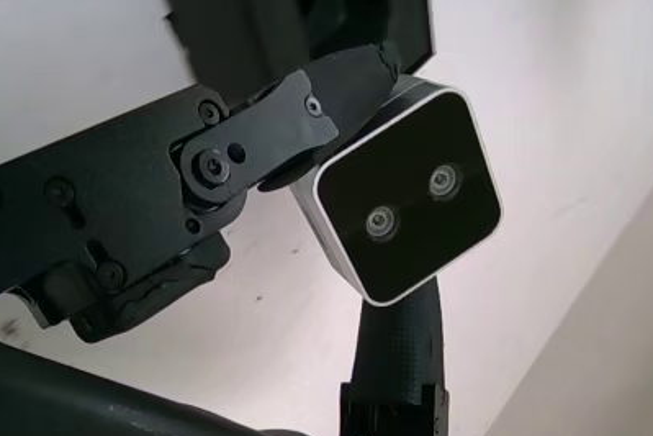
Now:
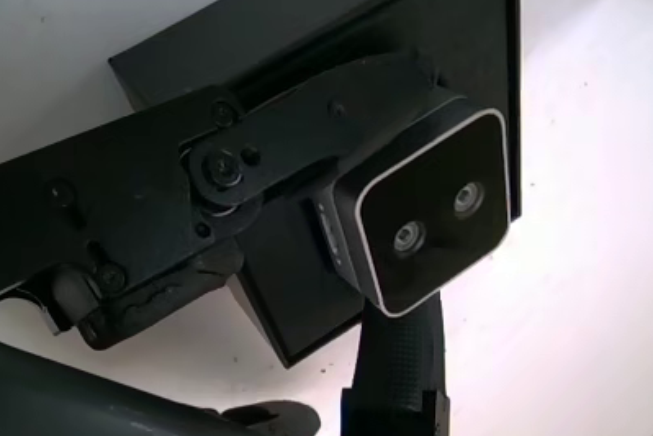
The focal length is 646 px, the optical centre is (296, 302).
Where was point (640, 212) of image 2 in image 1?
[497, 109]
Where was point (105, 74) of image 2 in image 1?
out of view
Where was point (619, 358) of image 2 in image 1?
[502, 259]
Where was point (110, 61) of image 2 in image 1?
out of view
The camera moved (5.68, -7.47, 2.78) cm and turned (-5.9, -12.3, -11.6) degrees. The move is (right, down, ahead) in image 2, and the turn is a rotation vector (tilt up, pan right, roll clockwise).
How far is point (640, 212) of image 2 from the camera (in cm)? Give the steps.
Same point in image 1: (497, 109)
Lens distortion: small
Corrected for the turn = (497, 109) rotated by (5.9, 12.3, 11.6) degrees = (722, 76)
Disparity in y = 76 − 212 = -136 px
Pixels from centre = 76 − 302 = -226 px
Depth = (focal length × move down − pixels from centre × move ahead) / disparity = (646 × (-7.47) − (-226) × 2.78) / (-136) = (-4825.62 − (-628.28)) / (-136) = -4197.34 / (-136) = 30.9 cm
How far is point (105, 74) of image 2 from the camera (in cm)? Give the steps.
Same point in image 1: out of view, so can't triangulate
Estimated depth ≈ 14.3 cm
